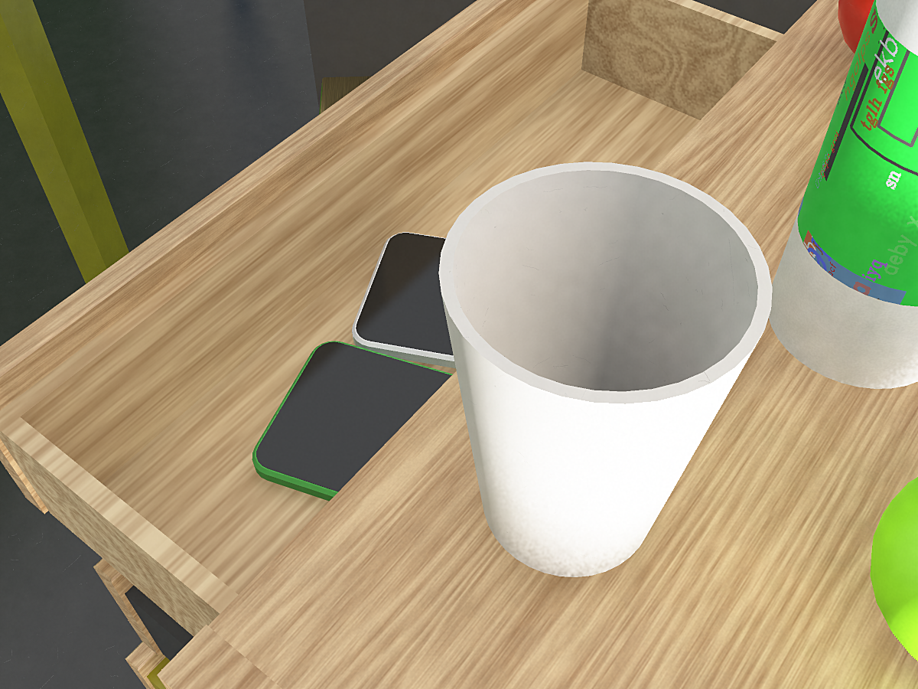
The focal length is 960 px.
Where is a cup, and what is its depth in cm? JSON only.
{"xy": [594, 321], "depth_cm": 26.5}
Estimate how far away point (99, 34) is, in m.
2.898
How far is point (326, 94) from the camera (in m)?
1.274
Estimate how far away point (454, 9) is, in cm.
122.7
